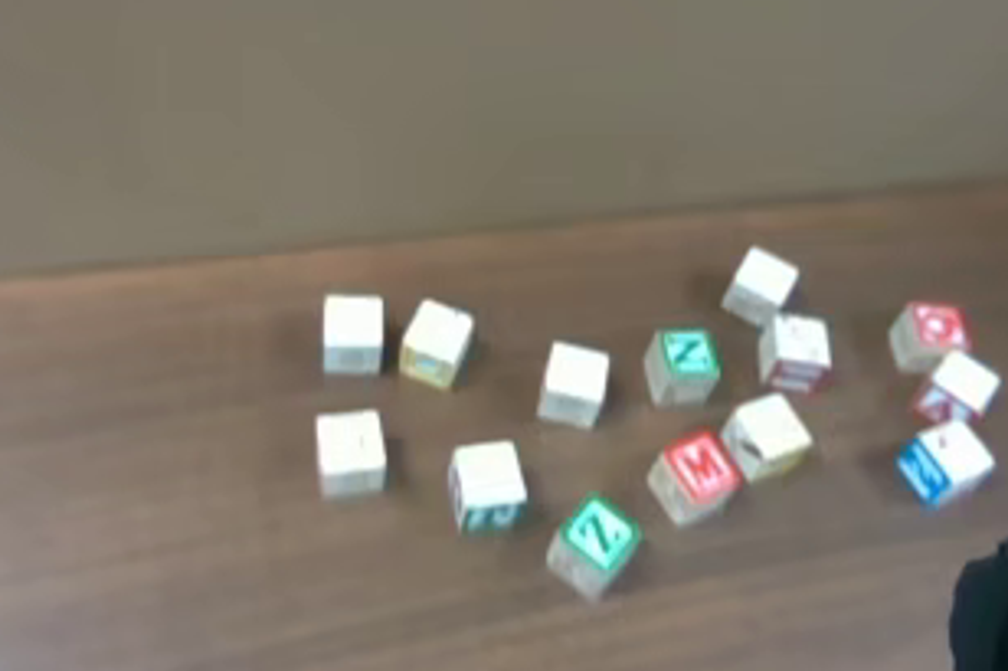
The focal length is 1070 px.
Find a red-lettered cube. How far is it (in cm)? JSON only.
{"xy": [698, 479], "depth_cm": 52.0}
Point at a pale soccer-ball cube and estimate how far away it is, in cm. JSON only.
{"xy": [348, 430], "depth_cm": 51.5}
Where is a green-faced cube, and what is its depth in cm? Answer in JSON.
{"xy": [594, 541], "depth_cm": 49.2}
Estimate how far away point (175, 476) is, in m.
0.521
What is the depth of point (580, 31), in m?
0.549
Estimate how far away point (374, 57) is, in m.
0.530
